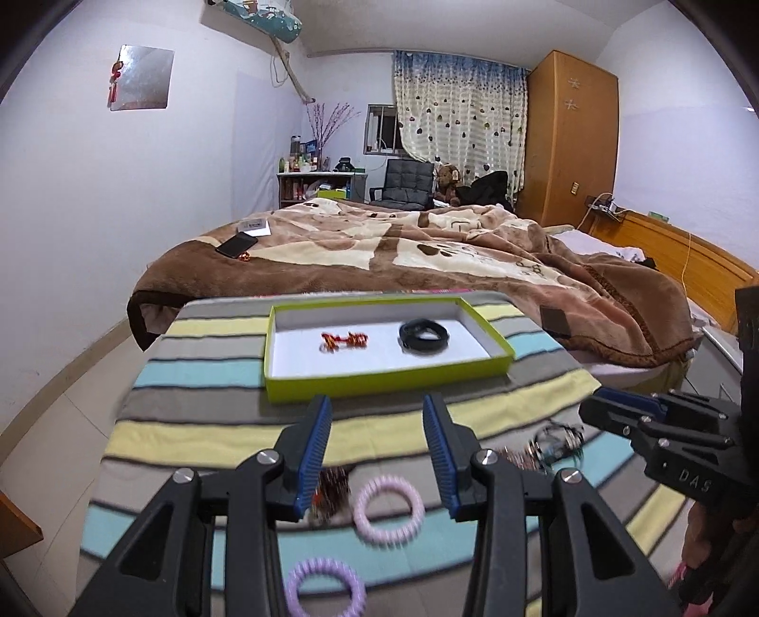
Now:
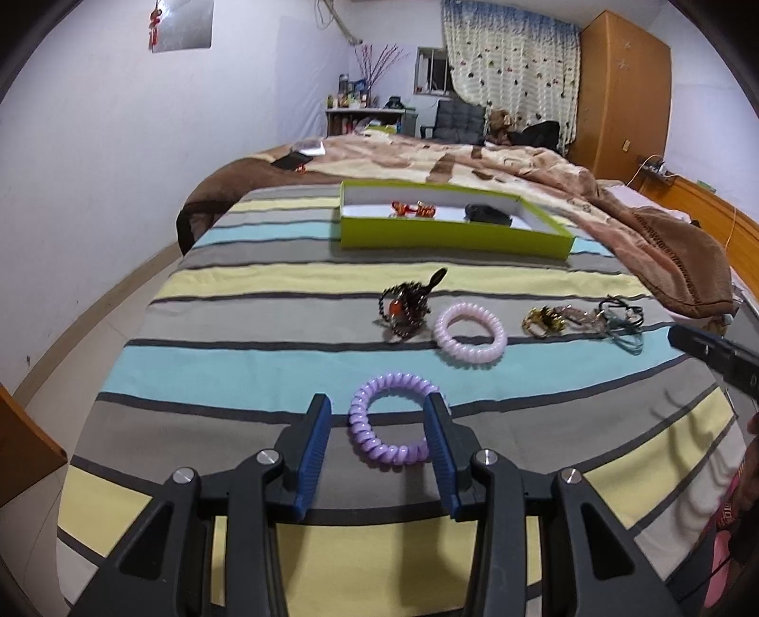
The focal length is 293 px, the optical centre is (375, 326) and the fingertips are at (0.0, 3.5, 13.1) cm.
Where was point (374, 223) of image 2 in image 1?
[298, 383]
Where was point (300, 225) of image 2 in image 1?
[231, 365]
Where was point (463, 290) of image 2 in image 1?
[387, 455]
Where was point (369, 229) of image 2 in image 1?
[295, 388]
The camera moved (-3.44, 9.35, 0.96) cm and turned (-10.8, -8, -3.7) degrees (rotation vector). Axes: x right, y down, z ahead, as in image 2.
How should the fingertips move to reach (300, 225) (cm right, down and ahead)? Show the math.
Match in image 1: (231, 365)
Lens distortion: too large to triangulate
Estimated depth: about 32.1 cm
Right of the camera: about -8.8 cm
Down from the camera: about -11.8 cm
Offset = (right, down, depth) - fingertips = (-8.8, -11.8, 32.1) - (0.0, 3.5, 13.1) = (-8.8, -15.3, 19.0) cm
Is that point where the fingertips would close? no
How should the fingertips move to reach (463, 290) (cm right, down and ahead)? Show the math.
Match in image 1: (387, 455)
Lens distortion: too large to triangulate
Estimated depth: about 23.2 cm
Right of the camera: about 7.2 cm
Down from the camera: about -2.9 cm
Offset = (right, down, depth) - fingertips = (7.2, -2.9, 23.2) - (0.0, 3.5, 13.1) = (7.2, -6.4, 10.1) cm
Is that point where the fingertips would close? no
